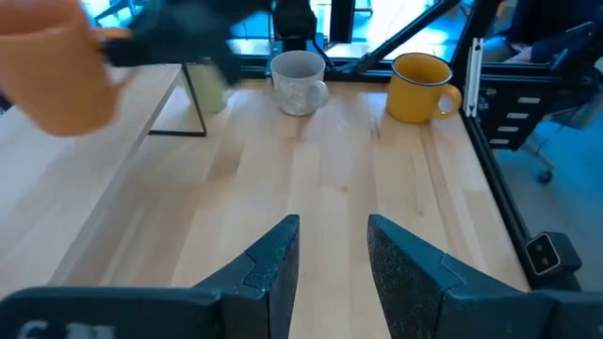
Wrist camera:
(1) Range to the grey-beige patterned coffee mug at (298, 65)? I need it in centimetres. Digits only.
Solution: 60.9
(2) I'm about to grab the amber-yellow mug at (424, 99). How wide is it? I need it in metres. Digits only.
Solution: 0.119
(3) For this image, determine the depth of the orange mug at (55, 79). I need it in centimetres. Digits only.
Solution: 23.9
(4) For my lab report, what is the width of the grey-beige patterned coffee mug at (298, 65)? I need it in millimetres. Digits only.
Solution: 94
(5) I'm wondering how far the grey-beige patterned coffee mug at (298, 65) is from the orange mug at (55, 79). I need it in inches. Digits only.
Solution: 17.2
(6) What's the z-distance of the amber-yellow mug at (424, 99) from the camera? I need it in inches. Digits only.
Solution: 22.2
